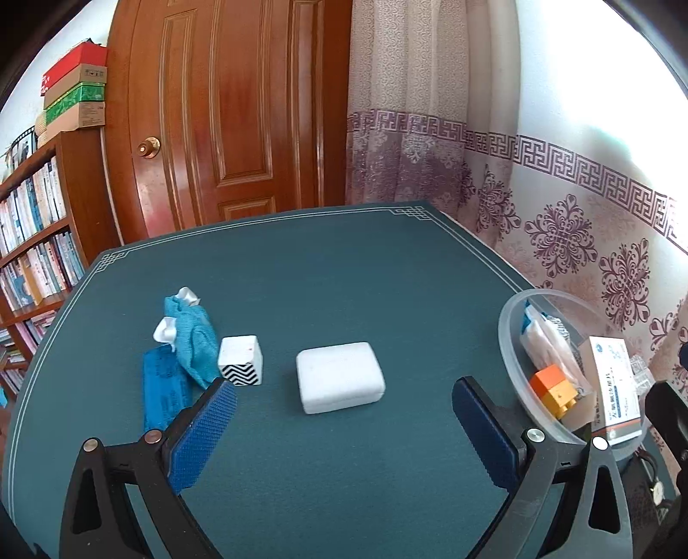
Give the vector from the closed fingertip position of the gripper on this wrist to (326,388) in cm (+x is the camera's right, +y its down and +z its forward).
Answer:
(-1.4, 2.5, 4.7)

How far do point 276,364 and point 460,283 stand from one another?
0.248m

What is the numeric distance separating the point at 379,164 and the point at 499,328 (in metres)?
0.422

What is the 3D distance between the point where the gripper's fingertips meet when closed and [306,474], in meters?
0.089

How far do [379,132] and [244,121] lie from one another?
0.472m

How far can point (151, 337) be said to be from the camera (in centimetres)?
23.7

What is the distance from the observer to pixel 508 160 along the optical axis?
364mm

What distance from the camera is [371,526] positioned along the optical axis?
0.400 ft

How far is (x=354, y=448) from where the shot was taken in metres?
0.168

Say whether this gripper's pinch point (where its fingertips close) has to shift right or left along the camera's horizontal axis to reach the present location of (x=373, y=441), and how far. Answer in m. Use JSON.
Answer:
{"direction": "right", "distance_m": 0.020}

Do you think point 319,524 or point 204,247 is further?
point 204,247

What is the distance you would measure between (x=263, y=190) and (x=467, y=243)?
659 mm

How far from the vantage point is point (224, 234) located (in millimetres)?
427

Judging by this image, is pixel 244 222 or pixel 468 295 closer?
pixel 468 295

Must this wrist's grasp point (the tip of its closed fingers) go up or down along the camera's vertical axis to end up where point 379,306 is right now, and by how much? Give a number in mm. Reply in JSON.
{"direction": "up", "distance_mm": 30}

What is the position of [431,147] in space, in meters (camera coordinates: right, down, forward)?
(0.182, -0.334, 0.479)

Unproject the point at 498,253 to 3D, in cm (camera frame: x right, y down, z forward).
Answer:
(26.8, -8.6, 40.5)

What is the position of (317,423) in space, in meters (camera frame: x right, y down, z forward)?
(-0.022, 0.091, 0.183)

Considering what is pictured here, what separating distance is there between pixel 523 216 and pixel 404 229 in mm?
212

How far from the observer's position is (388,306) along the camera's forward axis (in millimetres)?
288

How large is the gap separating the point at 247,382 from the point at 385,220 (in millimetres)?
385

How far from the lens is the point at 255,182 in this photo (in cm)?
76.1

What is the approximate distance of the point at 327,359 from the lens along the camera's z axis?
19.5 centimetres

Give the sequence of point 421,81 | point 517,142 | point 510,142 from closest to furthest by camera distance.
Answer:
point 517,142 < point 510,142 < point 421,81

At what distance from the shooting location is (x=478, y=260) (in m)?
0.375

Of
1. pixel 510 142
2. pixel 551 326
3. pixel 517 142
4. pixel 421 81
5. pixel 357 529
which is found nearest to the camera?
pixel 357 529

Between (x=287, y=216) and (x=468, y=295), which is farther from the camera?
(x=287, y=216)
